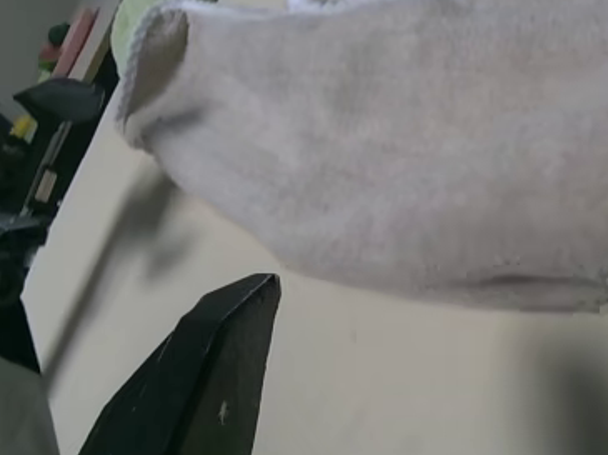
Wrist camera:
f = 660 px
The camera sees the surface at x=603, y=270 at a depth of 4.4in.
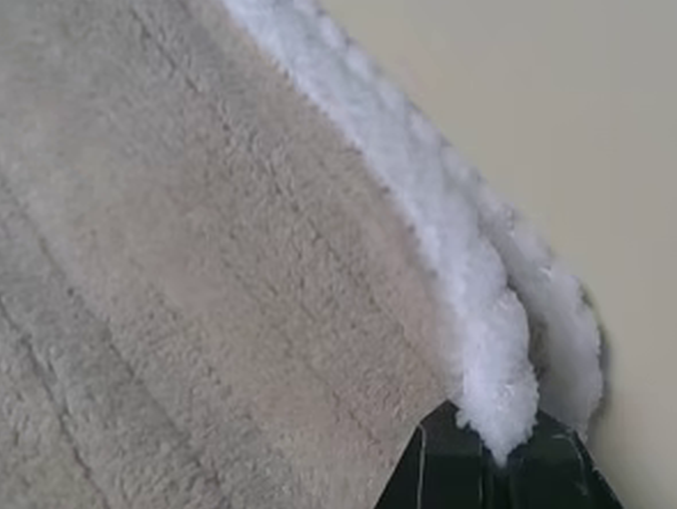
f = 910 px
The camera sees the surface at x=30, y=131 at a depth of 6.3in.
